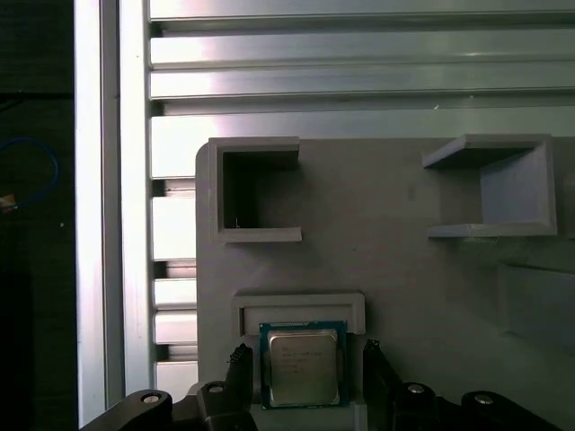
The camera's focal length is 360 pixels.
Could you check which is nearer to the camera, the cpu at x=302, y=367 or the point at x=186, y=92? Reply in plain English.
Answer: Of the two, the cpu at x=302, y=367 and the point at x=186, y=92, the one nearest the camera is the cpu at x=302, y=367.
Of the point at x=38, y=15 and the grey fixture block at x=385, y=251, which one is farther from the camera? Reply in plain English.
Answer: Of the grey fixture block at x=385, y=251 and the point at x=38, y=15, the camera is farther from the point at x=38, y=15.
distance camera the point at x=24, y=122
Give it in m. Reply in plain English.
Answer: The distance from the camera to the point at x=24, y=122 is 1.036 m.
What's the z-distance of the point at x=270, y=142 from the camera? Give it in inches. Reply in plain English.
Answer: In camera coordinates, the point at x=270, y=142 has a depth of 5.1 in.
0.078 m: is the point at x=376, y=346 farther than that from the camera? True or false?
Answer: true
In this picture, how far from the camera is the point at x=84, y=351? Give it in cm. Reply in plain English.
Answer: The point at x=84, y=351 is at a depth of 16.9 cm.
